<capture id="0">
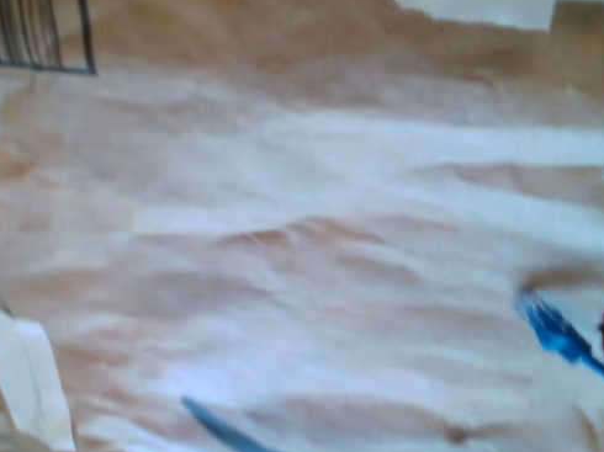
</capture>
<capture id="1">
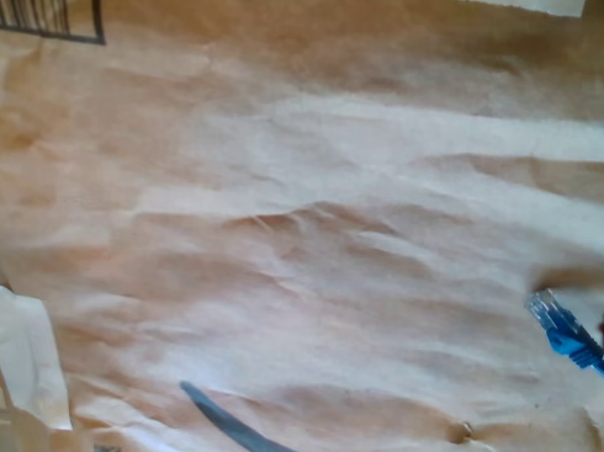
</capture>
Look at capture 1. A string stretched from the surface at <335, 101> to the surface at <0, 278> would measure 24 cm.
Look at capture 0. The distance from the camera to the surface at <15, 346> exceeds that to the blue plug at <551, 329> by 11 cm.
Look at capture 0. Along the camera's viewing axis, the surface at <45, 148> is 31 cm out.
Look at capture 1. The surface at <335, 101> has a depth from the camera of 27 cm.
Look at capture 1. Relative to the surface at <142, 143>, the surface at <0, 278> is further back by 11 cm.
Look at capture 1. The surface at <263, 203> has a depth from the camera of 32 cm.
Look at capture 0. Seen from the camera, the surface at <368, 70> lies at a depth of 26 cm.
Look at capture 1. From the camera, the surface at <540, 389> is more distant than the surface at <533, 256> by 6 cm.
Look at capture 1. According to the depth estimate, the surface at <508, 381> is 37 cm from the camera.
